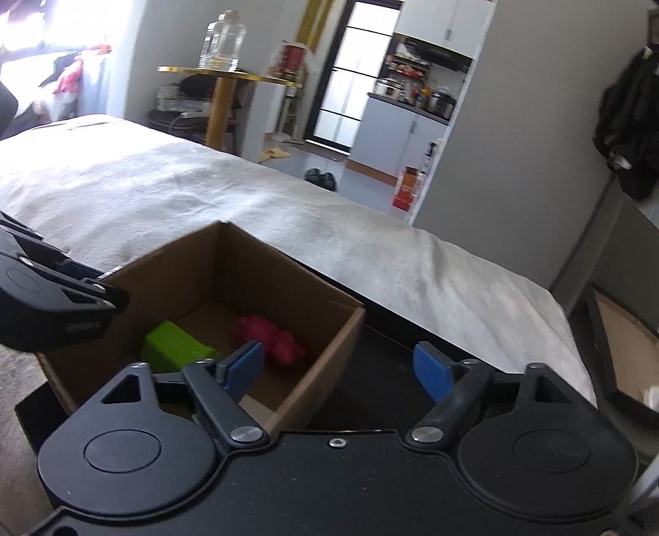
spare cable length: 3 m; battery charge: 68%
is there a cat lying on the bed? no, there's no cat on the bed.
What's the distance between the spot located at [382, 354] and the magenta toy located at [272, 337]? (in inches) 5.0
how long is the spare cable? 3 m
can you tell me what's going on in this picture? a black gripper with blue tips is in front of an open cardboard box holding a green item and a pinkish-red one, with a bed and a kitchen area behind it.
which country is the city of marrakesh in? morocco
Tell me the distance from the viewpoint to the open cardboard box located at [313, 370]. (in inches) 6.5
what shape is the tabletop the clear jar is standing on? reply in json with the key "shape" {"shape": "round"}
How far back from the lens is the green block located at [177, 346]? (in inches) 7.4
